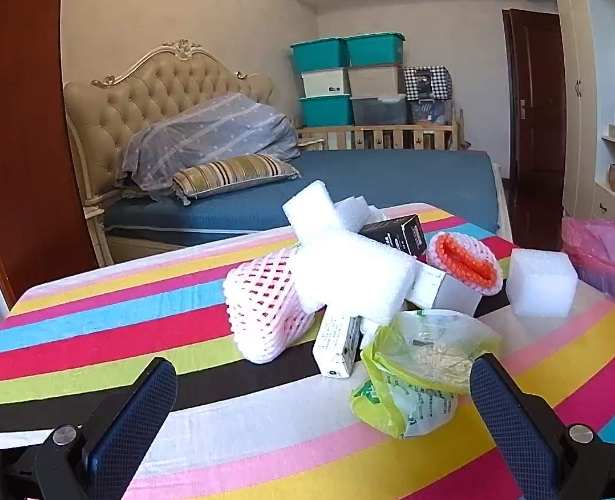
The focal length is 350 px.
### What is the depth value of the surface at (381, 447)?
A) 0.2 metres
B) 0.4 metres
A)

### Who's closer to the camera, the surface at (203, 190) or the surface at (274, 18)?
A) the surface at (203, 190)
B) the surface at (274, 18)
A)

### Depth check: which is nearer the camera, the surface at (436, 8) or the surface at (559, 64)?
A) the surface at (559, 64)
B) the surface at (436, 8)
A)

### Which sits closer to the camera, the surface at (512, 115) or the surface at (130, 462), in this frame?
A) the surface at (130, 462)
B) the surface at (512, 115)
A)

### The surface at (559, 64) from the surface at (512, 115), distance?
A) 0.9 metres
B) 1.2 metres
A)

